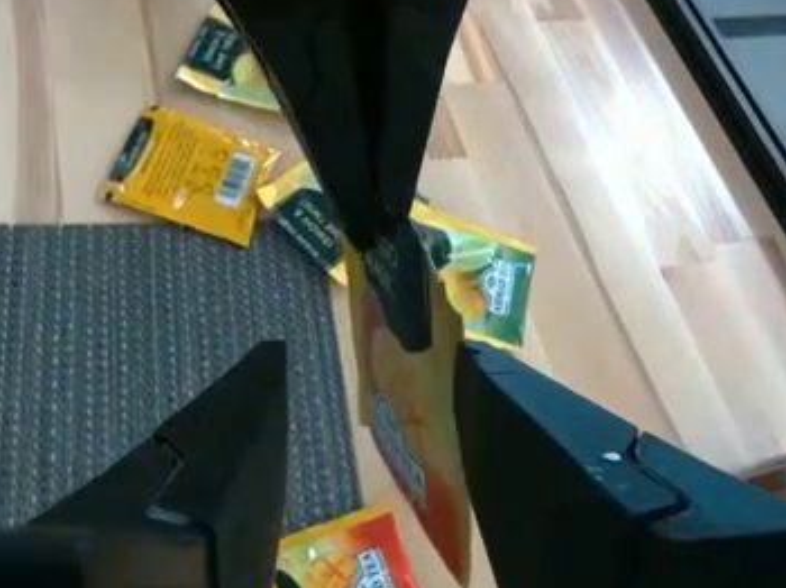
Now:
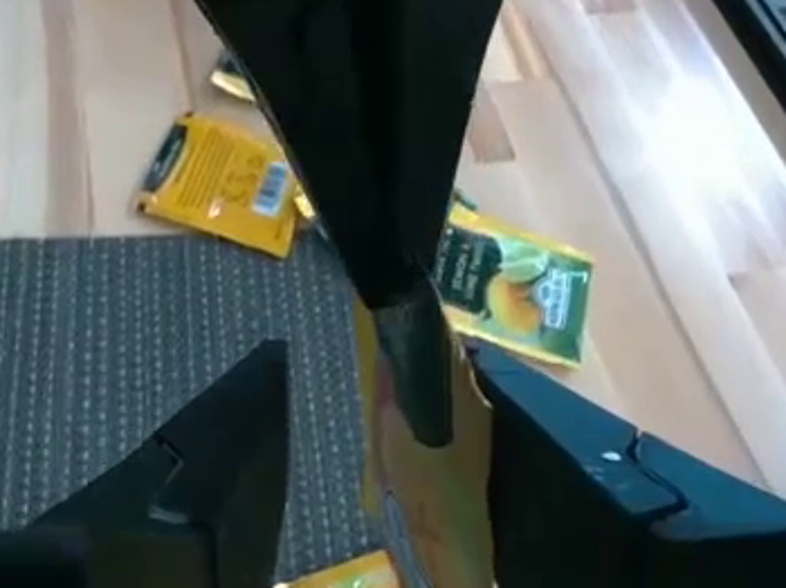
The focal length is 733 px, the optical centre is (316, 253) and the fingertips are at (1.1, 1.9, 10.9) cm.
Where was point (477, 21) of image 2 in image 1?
[445, 28]
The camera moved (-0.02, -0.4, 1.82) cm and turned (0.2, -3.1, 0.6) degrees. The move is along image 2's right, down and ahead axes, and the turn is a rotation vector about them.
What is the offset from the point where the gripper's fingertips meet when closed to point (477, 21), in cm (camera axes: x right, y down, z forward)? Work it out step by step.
In image 1: (445, 28)
Lens distortion: small
Without the rotation = (445, 28) rotated by (-0.2, 3.1, -0.6) degrees = (484, 27)
Parallax in x = 484 − 477 = 7 px, too small to triangulate
Depth by eye ≈ 9.3 cm
Right of the camera = (x − centre x) × depth ÷ focal length = (477 − 316) × 9.3 ÷ 733 = 2.0 cm
Down from the camera = (y − centre y) × depth ÷ focal length = (21 − 253) × 9.3 ÷ 733 = -2.9 cm
Offset = (right, down, depth) − fingertips = (2.0, -2.9, 9.3) − (1.1, 1.9, 10.9) = (0.9, -4.8, -1.6) cm
If I closed now, would that point be between the fingertips? no
